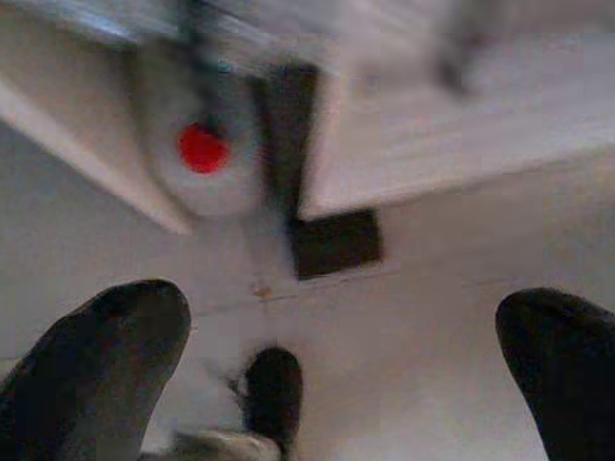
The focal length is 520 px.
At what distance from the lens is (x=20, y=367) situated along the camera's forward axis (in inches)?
2.63

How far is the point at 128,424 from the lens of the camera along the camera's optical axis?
0.075m

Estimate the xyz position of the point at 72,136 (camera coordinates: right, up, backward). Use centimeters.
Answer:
(-13.4, 5.4, -29.3)

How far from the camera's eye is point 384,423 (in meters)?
0.635

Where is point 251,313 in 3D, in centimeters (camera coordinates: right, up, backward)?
(-7.1, -10.6, -64.7)

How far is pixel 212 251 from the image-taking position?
65.3cm

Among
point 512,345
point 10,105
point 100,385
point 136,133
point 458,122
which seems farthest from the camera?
point 458,122

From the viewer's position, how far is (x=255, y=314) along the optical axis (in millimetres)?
647

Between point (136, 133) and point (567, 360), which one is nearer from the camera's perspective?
point (567, 360)

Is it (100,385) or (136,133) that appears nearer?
(100,385)

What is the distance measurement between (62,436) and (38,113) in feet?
0.769

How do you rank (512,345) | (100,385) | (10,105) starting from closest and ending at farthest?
1. (100,385)
2. (512,345)
3. (10,105)

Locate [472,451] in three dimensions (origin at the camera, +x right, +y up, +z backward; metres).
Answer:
(0.206, -0.277, -0.633)

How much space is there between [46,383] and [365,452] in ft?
2.058

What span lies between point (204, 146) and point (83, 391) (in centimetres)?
40.0

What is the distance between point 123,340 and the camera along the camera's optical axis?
0.076 meters

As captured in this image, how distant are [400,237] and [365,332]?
132 millimetres

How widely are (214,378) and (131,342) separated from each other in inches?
23.00

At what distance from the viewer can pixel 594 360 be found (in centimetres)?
7.5

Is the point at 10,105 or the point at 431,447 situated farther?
the point at 431,447

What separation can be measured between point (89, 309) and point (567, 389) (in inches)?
3.02

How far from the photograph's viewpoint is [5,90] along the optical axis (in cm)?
22.1

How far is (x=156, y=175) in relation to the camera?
1.558 ft
